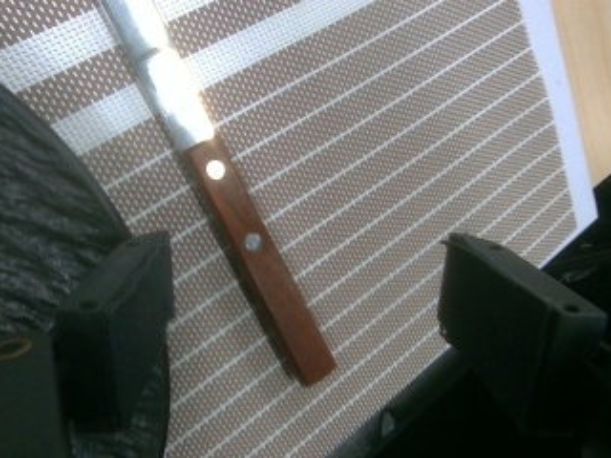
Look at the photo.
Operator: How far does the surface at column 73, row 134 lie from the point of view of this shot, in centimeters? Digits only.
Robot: 11.6
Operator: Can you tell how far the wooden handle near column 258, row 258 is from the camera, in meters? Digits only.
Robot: 0.140
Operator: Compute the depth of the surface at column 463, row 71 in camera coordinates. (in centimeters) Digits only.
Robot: 18.4
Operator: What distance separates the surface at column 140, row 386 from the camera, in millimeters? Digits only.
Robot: 75
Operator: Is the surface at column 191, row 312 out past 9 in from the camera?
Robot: no
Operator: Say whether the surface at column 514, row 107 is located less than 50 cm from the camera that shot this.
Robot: yes
